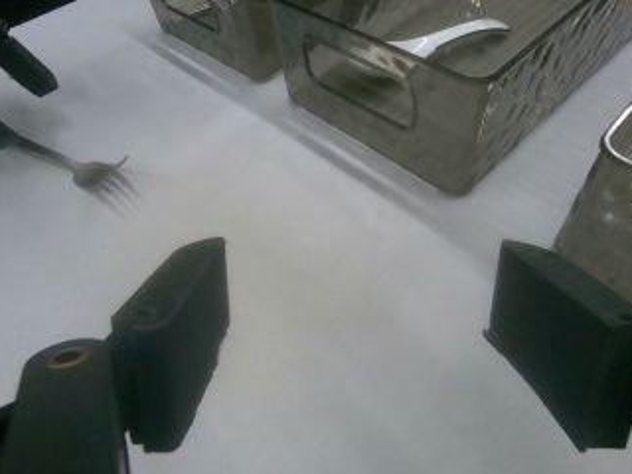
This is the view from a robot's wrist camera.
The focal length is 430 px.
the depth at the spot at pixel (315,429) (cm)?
Somewhere near 17.9 centimetres.
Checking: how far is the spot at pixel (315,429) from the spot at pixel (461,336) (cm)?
Roughly 7.7 centimetres.
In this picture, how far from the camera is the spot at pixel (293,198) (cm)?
Roughly 25.6 centimetres.
